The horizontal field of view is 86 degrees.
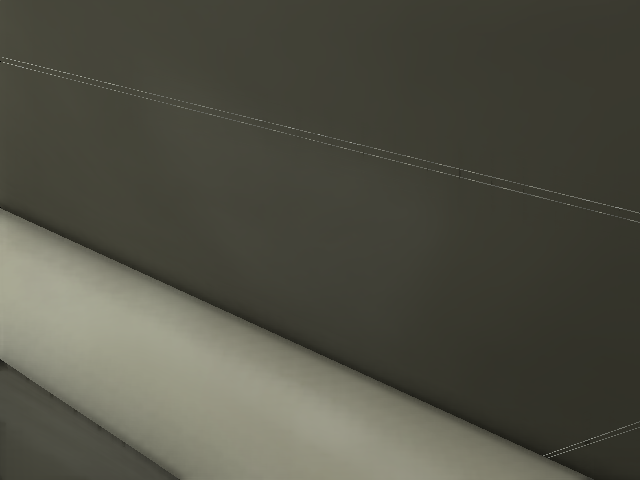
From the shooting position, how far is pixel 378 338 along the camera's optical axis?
0.220 metres

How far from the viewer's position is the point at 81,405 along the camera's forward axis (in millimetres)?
267

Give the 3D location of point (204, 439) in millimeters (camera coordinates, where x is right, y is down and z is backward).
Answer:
(-84, 145, -250)

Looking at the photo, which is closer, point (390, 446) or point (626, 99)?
point (626, 99)

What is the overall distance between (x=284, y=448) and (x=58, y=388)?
0.190m

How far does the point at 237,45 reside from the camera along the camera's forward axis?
0.113 m

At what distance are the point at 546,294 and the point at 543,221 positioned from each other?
0.037 meters

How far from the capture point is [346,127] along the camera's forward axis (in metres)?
0.117

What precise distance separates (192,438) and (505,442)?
0.224 meters

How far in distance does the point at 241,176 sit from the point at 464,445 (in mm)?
238

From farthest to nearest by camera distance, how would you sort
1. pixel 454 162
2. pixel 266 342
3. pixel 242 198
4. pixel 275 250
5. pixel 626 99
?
pixel 266 342 → pixel 275 250 → pixel 242 198 → pixel 454 162 → pixel 626 99

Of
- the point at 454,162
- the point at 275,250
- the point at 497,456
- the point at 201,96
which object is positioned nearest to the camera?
the point at 454,162

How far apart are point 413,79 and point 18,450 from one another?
0.147 metres

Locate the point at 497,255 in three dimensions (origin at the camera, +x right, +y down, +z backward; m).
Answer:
(0.066, 0.006, -0.128)

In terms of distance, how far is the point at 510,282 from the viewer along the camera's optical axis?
135 mm

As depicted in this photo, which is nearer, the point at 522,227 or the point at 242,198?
the point at 522,227

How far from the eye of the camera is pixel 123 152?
194mm

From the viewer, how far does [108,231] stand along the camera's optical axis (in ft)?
0.993

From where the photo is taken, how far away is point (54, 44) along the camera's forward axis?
0.154m

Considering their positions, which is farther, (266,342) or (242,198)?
(266,342)

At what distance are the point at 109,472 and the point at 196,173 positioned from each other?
13.2 cm

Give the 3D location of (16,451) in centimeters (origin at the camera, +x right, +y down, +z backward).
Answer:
(-7.9, 5.5, -9.0)

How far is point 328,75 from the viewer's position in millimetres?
107
